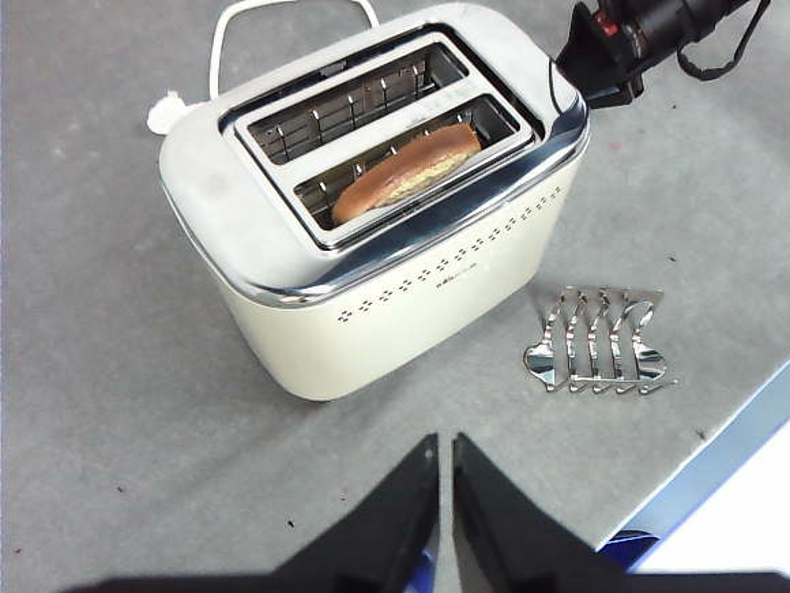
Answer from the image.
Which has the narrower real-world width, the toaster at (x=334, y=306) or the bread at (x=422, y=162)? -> the bread
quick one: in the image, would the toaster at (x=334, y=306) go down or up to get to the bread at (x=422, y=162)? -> up
